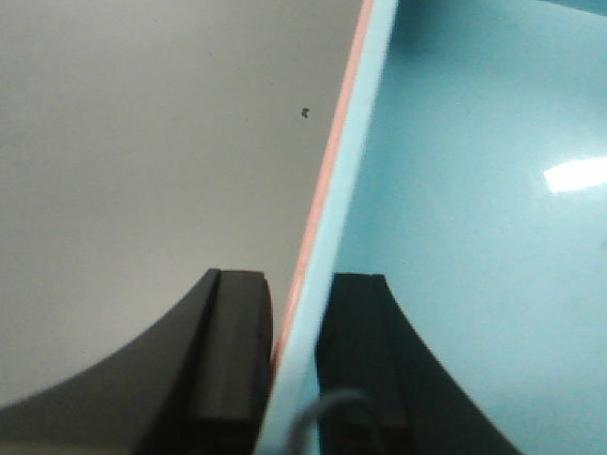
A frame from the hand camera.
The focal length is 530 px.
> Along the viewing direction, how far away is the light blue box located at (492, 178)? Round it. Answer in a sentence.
The light blue box located at (492, 178) is at a depth of 0.19 metres.
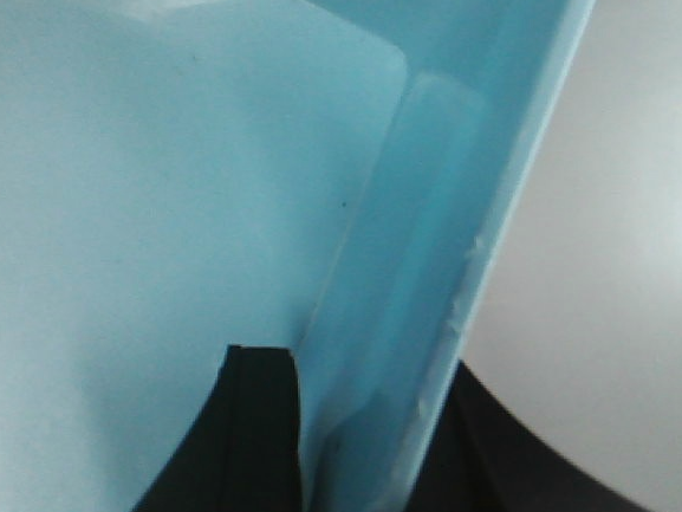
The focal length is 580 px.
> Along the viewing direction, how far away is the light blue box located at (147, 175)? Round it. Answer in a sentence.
The light blue box located at (147, 175) is at a depth of 0.15 metres.
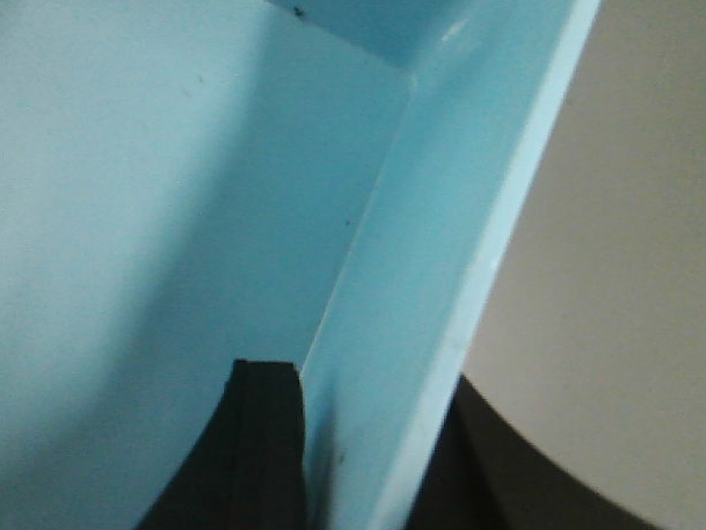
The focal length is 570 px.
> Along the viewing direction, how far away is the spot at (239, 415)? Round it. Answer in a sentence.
The spot at (239, 415) is at a depth of 0.09 metres.
